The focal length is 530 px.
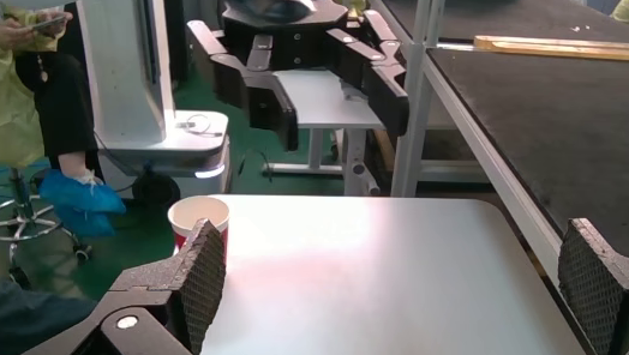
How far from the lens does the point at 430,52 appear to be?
1.060m

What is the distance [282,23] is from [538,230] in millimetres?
368

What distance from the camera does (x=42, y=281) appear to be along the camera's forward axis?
6.014 ft

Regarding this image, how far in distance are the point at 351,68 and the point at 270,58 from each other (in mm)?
48

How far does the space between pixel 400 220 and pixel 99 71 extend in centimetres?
142.5

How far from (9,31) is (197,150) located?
789 mm

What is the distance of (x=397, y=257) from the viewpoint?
81.7 centimetres

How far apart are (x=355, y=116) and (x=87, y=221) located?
3.201 feet

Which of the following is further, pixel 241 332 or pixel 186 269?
pixel 241 332

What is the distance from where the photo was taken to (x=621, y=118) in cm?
78.0

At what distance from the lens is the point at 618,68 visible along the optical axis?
99.4 cm

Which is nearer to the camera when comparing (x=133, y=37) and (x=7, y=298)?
(x=7, y=298)

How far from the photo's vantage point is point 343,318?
0.705 m

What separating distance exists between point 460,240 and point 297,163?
1.659 meters

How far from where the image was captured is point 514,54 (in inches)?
42.04

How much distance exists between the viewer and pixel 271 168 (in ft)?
7.737

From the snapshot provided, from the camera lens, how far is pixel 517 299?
0.726m

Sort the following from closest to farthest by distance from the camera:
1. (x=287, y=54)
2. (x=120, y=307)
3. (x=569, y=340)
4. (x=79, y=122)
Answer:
(x=120, y=307) → (x=287, y=54) → (x=569, y=340) → (x=79, y=122)

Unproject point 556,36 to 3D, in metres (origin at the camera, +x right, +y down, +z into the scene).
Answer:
(0.566, -0.330, 1.196)

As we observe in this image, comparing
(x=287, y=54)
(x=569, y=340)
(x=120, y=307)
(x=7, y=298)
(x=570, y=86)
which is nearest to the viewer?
(x=120, y=307)

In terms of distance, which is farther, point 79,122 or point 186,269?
point 79,122

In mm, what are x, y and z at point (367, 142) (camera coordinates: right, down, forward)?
(163, -105, 1575)

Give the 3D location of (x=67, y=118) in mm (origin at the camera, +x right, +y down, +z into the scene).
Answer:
(-720, -172, 1602)
